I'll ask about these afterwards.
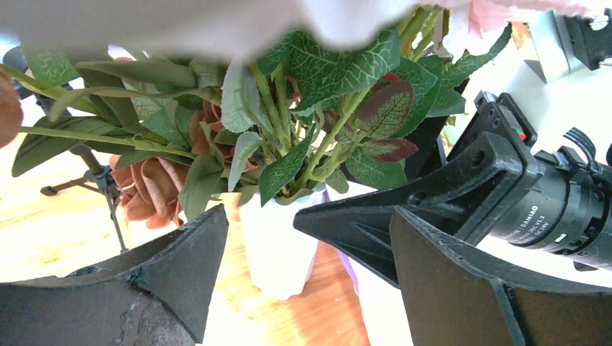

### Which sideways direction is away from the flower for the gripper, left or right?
right

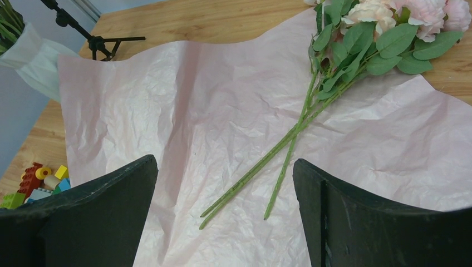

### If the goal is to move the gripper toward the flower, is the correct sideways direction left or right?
right

